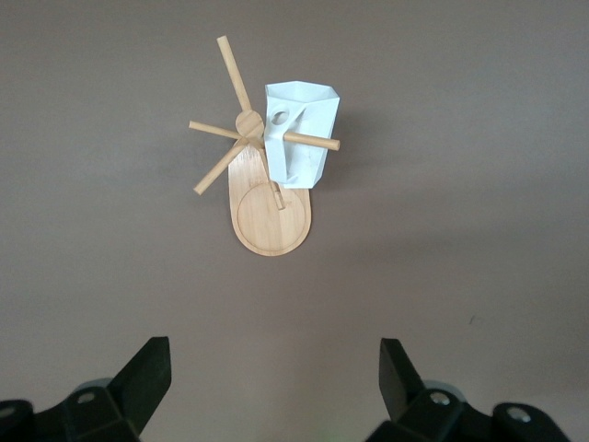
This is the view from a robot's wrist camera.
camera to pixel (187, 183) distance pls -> about 24.2 inches
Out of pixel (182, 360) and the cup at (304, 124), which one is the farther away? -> pixel (182, 360)
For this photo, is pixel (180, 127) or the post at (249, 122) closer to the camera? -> the post at (249, 122)
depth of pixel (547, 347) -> about 26.9 inches
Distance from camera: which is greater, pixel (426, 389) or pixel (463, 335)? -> pixel (463, 335)
